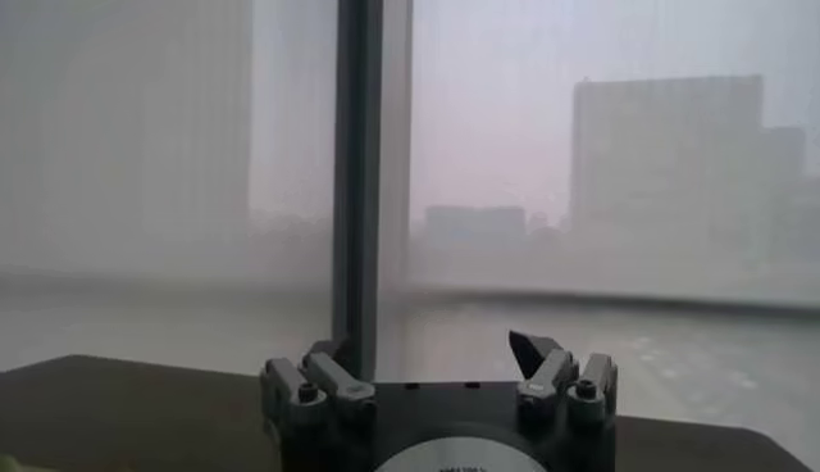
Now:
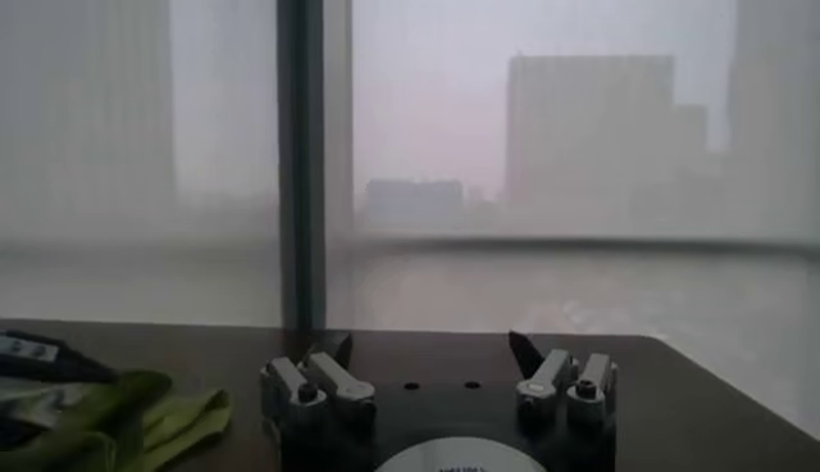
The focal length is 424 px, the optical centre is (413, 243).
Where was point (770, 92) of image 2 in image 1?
out of view
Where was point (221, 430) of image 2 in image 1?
out of view
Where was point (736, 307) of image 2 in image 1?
out of view
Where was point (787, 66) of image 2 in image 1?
out of view
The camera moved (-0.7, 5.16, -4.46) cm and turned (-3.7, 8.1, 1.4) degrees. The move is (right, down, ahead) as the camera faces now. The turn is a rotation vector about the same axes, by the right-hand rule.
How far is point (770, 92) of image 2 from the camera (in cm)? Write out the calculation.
In image 1: out of view, so can't triangulate
Depth by eye ≈ 84.6 cm
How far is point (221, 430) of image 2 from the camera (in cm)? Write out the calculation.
In image 1: out of view, so can't triangulate
Depth by eye ≈ 37.8 cm
